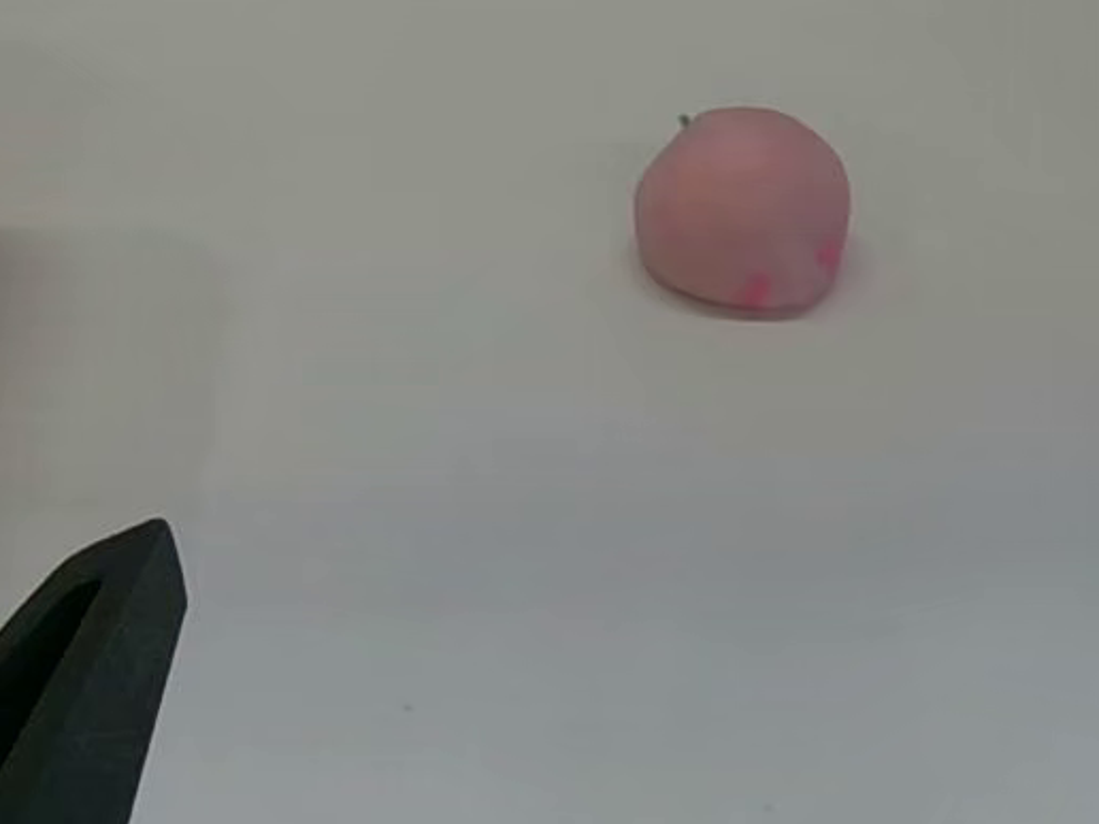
| the peach near 744,205 range from camera | 395 millimetres. |
| distance the peach near 744,205 to the table near 576,690 | 164 millimetres. |
| the peach near 744,205 est. width | 65 millimetres. |
